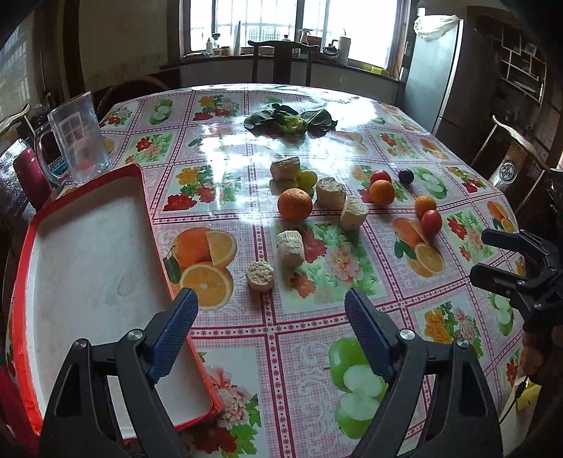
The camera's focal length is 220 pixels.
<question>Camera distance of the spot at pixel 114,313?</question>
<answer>14.5 centimeters.</answer>
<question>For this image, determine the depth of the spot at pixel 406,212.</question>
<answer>25.9 centimeters.</answer>
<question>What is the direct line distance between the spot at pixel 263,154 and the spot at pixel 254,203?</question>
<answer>11.2 centimeters.</answer>
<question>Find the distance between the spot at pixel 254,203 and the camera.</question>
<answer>24.8 centimeters.</answer>
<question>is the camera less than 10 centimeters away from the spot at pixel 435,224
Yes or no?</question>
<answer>No.</answer>
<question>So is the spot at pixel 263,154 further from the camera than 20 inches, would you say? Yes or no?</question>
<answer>No.</answer>
